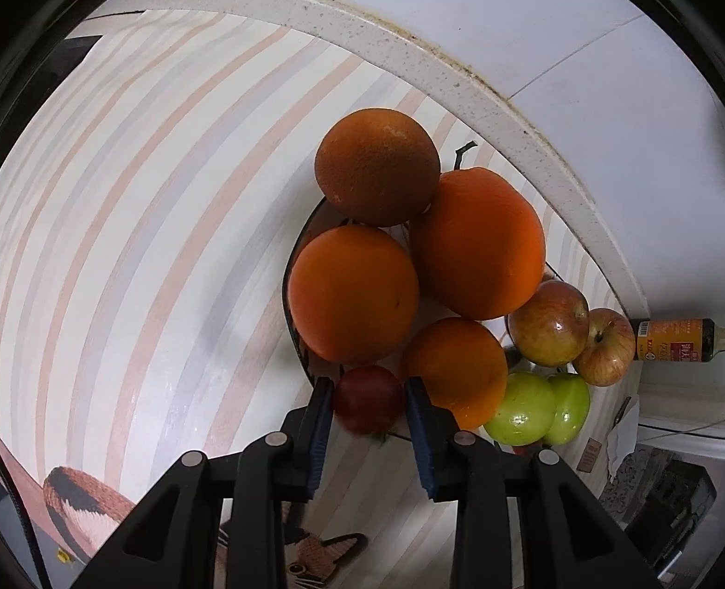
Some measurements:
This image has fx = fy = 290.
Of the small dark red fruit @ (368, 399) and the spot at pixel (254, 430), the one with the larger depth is the spot at pixel (254, 430).
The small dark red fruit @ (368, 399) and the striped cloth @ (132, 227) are 6.6 inches apart.
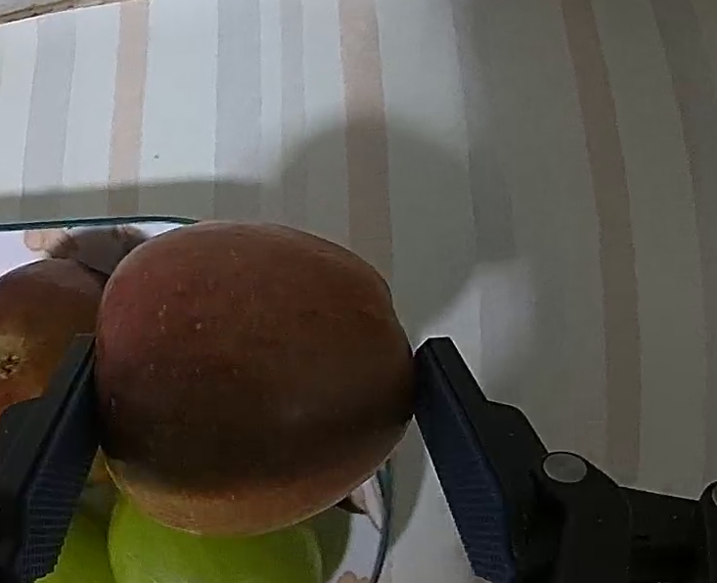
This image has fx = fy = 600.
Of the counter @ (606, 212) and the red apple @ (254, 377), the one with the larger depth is the counter.
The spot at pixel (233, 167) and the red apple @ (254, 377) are 4.5 inches apart.
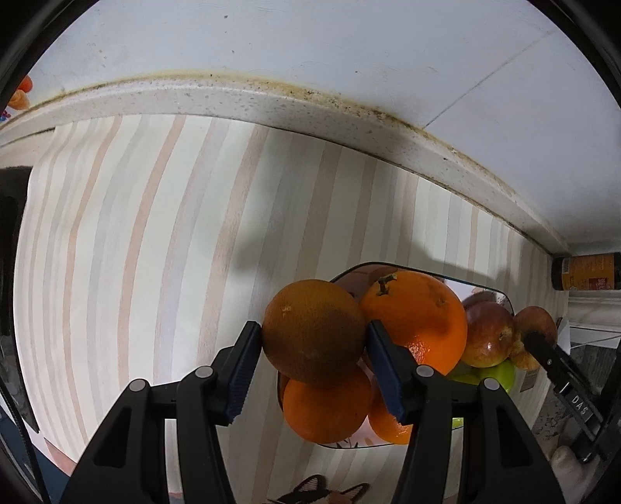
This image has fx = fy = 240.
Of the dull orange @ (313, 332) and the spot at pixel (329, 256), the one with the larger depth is the spot at pixel (329, 256).
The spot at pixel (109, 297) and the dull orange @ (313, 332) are 7.0 inches apart.
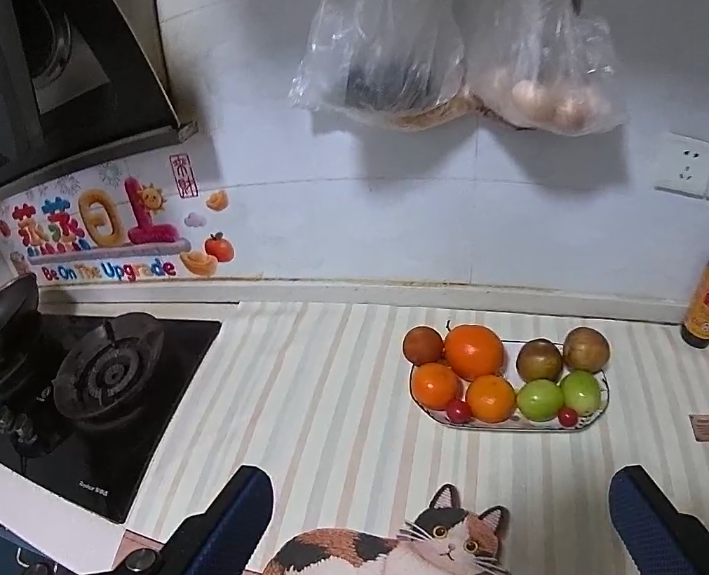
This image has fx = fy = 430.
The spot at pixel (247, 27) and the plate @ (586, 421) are 26.9 inches apart.
